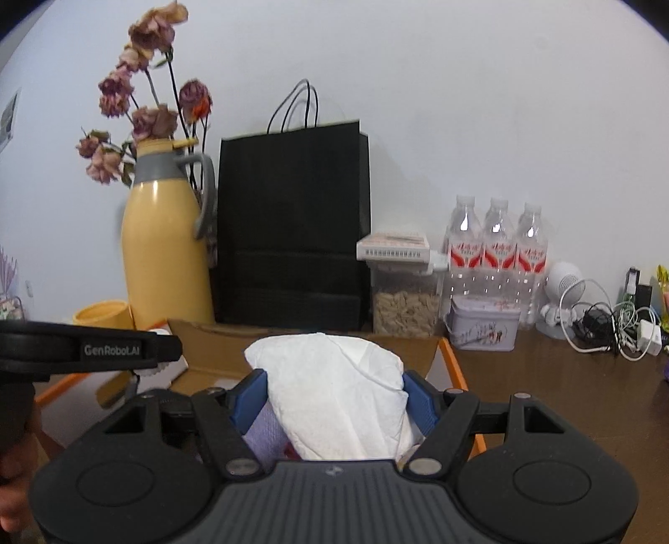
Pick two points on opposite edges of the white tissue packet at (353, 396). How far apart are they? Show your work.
Real size ≈ 5.8 cm
Edges: (269, 398), (408, 395)
Size in the image = √((408 - 269)² + (398 - 395)²) = 139 px
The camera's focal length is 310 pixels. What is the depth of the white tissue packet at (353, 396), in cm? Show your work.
Depth = focal length × real size / size in the image = 310 × 5.8 / 139 = 12.9 cm
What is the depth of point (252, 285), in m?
0.514
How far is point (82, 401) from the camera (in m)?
0.203
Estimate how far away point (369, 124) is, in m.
0.494
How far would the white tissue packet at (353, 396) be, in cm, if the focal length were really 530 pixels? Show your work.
Depth = focal length × real size / size in the image = 530 × 5.8 / 139 = 22.1 cm
